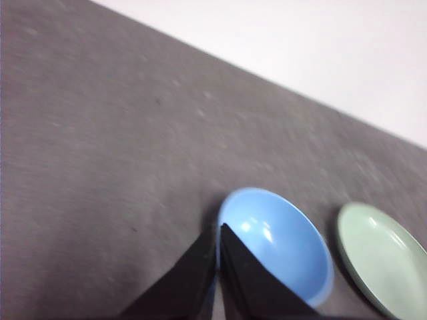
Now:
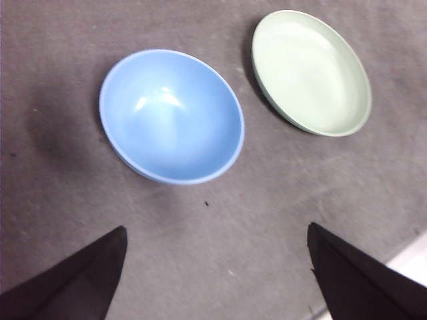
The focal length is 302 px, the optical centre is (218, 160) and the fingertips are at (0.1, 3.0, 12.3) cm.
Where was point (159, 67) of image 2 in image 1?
[268, 206]
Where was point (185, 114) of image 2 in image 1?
[276, 251]
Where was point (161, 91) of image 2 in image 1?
[262, 225]
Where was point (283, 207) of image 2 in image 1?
out of view
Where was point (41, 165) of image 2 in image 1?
[150, 245]
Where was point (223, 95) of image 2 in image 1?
[316, 248]
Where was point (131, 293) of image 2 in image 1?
out of view
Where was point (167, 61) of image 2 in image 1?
[275, 204]
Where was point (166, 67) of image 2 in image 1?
[273, 209]
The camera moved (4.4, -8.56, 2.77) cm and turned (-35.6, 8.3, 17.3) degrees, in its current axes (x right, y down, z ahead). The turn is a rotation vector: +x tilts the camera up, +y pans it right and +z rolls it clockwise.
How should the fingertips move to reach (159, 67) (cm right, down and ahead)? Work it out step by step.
In image 1: (268, 206)
Lens distortion: small
Without the rotation = (268, 206) rotated by (35.6, -8.3, -17.3) degrees = (208, -3)
Disparity in y = -3 − 67 = -70 px
Pixels from centre = -3 − 160 = -163 px
Depth = (focal length × move down − pixels from centre × move ahead) / disparity = (302 × (-8.56) − (-163) × 2.77) / (-70) = (-2585.12 − (-451.51)) / (-70) = -2133.61 / (-70) = 30.5 cm
Right of the camera = (x − centre x) × depth / focal length = (159 − 218) × 30.5 / 302 = -6.0 cm
Down from the camera = (y − centre y) × depth / focal length = (67 − 160) × 30.5 / 302 = -9.4 cm
Offset = (right, down, depth) − fingertips = (-6.0, -9.4, 30.5) − (0.1, 3.0, 12.3) = (-6.1, -12.4, 18.2) cm
Is that point where the fingertips would close? no
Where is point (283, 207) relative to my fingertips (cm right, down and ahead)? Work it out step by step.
In image 1: out of view, so can't triangulate
Depth ≈ 36.1 cm
Right of the camera = (x − centre x) × depth / focal length = (283 − 218) × 36.1 / 302 = 7.8 cm
Down from the camera = (y − centre y) × depth / focal length = (207 − 160) × 36.1 / 302 = 5.6 cm
Offset = (right, down, depth) − fingertips = (7.8, 5.6, 36.1) − (0.1, 3.0, 12.3) = (7.7, 2.6, 23.8) cm
Is that point where the fingertips would close? no
